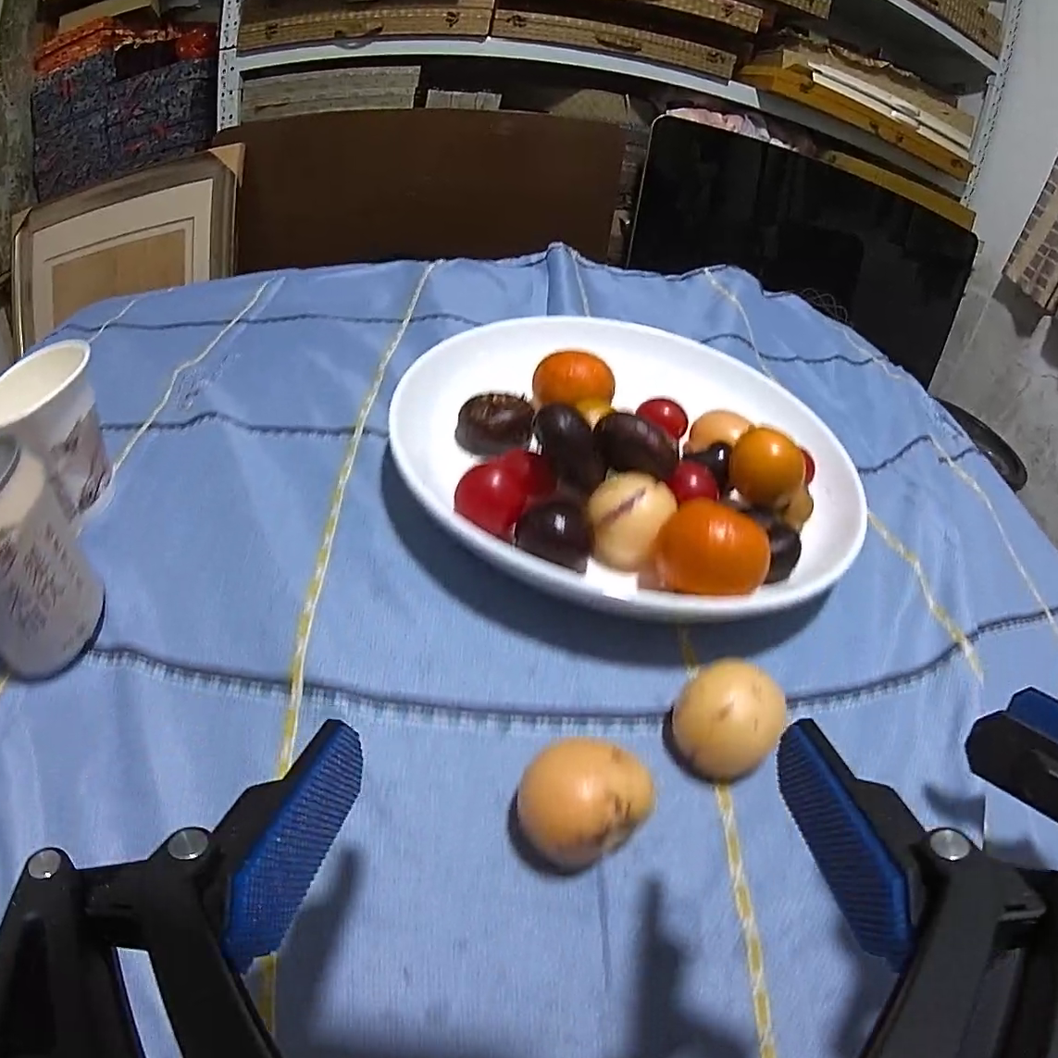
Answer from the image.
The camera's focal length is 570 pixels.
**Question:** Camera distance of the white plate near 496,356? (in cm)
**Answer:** 33.4 cm.

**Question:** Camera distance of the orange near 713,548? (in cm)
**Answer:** 20.9 cm.

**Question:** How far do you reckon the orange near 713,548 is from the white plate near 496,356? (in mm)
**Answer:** 203 mm.

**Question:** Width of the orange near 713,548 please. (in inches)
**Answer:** 1.8 in.

